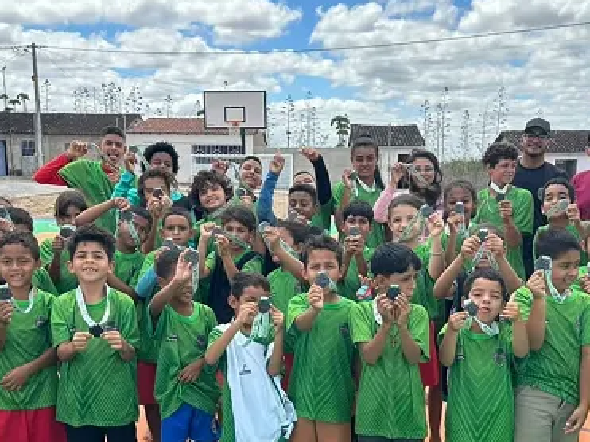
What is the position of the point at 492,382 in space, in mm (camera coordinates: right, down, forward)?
(973, 795, 3259)

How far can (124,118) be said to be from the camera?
167 ft

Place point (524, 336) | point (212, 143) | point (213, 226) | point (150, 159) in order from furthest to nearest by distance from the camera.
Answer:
point (212, 143) > point (150, 159) > point (213, 226) > point (524, 336)

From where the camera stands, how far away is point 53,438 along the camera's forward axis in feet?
11.9

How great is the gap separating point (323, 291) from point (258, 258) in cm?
124

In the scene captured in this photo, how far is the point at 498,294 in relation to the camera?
3.26m

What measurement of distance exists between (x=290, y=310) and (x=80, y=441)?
4.34 feet

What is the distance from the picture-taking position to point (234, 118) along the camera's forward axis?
2974cm

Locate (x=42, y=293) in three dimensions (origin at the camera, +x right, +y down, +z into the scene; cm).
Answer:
(-142, 41, 372)

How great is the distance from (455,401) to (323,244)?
105 centimetres

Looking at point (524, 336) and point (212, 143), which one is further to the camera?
point (212, 143)

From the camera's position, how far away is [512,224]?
492 cm

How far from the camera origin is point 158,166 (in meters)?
5.57

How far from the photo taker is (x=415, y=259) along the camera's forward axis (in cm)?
343

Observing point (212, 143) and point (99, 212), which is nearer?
point (99, 212)

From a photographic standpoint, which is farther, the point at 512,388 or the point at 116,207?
the point at 116,207

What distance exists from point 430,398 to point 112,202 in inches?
104

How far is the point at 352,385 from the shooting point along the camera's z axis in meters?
3.53

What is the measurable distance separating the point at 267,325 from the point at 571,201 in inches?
106

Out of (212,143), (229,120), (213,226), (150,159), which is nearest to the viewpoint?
(213,226)

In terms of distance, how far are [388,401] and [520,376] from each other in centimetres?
70

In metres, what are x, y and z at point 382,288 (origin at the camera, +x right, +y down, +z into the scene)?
(0.45, 0.34, 3.36)

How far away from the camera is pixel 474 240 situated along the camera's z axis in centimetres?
343
